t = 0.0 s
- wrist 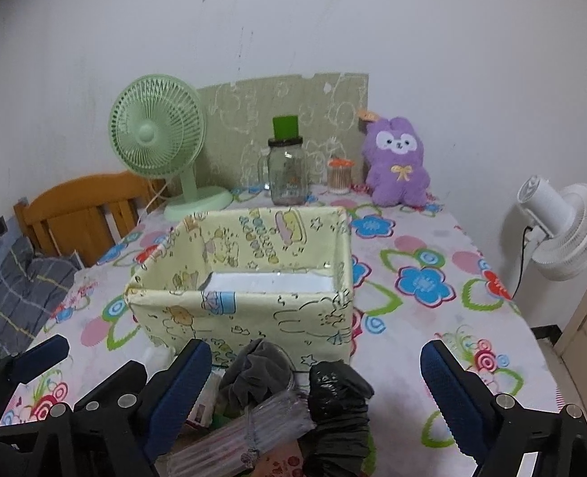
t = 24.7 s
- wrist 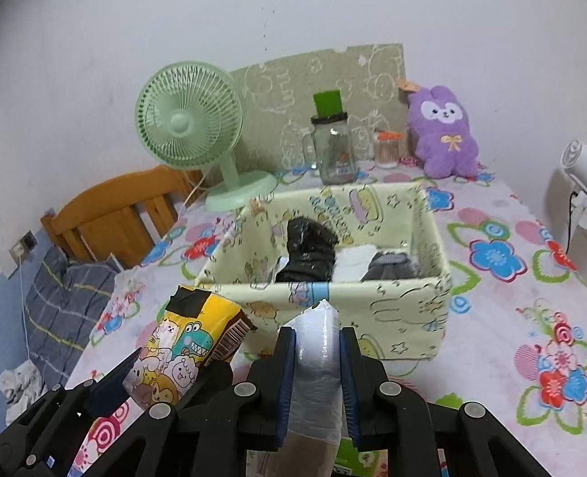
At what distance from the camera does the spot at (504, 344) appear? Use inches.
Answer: 7.4in.
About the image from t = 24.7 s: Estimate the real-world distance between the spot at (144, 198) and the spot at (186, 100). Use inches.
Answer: 18.8in.
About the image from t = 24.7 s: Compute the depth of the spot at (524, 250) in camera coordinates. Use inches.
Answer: 10.7in.
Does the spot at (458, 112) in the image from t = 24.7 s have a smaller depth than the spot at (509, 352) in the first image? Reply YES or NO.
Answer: NO.
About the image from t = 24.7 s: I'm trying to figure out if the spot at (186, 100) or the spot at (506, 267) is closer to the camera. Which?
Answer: The spot at (506, 267).
